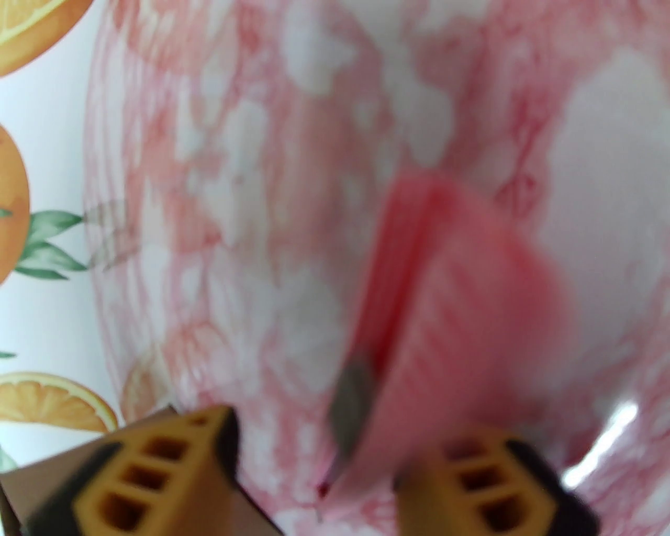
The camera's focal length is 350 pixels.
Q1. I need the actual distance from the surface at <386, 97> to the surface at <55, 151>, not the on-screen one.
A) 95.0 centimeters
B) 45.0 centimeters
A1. B)

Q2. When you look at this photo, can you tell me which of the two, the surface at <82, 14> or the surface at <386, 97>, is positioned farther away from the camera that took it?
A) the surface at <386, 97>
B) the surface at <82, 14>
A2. B)

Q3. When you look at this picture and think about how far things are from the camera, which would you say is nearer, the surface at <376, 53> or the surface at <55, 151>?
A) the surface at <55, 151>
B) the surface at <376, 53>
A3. B)

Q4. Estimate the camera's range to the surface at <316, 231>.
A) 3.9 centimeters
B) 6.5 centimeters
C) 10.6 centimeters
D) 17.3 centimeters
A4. C)

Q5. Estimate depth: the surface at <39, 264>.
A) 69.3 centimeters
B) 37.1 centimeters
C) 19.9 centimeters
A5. B)

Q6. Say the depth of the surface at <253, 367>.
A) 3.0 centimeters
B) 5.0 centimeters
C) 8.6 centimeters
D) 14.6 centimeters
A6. D)

